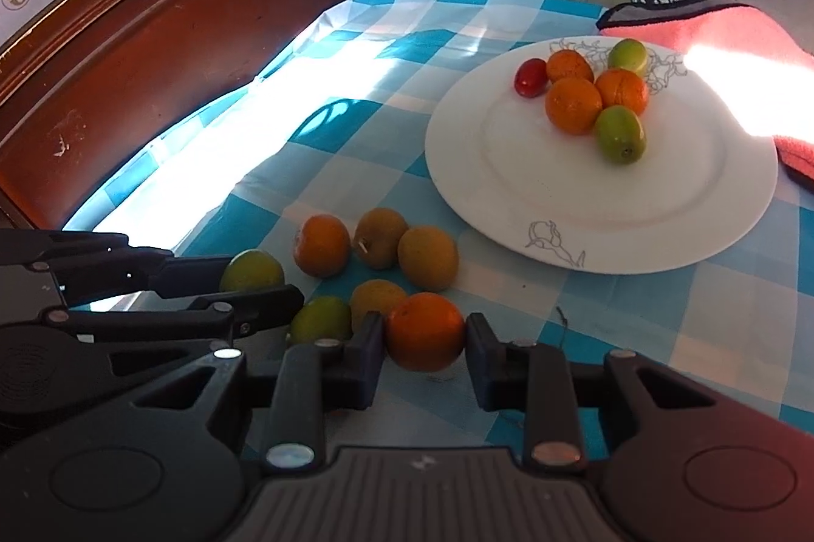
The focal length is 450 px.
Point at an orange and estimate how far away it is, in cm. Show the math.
Pixel: (426, 328)
Edge pixels: (425, 292), (425, 371)
Apparent size = 371 − 292 = 79 px
True size ≈ 2.5 cm
Distance from the camera = focal length × true size ÷ apparent size = 450 × 2.5 ÷ 79 = 14.2 cm
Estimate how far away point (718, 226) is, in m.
0.176
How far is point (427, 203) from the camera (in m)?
0.249
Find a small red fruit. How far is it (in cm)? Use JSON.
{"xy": [531, 78], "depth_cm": 27.4}
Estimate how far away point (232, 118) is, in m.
0.383
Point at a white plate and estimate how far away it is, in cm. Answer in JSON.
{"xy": [541, 190], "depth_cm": 22.8}
